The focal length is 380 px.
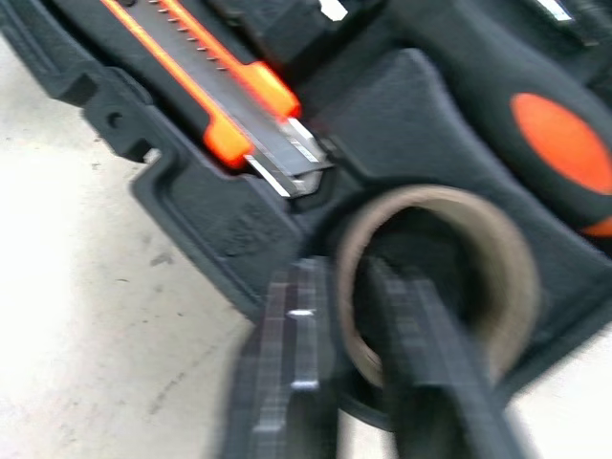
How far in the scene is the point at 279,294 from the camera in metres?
0.073

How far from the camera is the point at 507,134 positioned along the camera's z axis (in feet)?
0.336

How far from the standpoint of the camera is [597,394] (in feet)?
0.373

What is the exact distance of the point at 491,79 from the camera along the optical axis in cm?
10.4

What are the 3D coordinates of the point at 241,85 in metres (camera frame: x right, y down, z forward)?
(-0.017, -0.042, 0.106)

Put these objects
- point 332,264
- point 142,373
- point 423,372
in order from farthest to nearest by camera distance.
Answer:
point 142,373
point 332,264
point 423,372

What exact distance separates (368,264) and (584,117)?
71 mm

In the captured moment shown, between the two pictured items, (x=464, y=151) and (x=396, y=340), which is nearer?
(x=396, y=340)

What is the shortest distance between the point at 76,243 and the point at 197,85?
77 mm

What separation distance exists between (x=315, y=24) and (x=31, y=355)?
0.482 feet

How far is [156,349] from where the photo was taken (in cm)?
13.0

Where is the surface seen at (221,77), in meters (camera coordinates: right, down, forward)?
(-0.022, -0.043, 0.104)

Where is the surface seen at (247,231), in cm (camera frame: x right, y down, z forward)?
(-1.4, 0.0, 10.2)

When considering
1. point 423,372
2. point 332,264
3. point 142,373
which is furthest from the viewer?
point 142,373

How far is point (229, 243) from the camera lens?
10.3 cm

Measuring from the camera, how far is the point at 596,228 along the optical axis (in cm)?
9.9

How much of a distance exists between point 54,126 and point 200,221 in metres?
0.083

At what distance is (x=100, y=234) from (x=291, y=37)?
0.307 feet

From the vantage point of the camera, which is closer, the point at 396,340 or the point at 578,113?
the point at 396,340

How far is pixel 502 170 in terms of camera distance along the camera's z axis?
0.336 ft

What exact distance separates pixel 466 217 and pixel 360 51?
60 millimetres

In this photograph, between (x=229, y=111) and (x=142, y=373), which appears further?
(x=142, y=373)

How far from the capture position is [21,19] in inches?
4.25
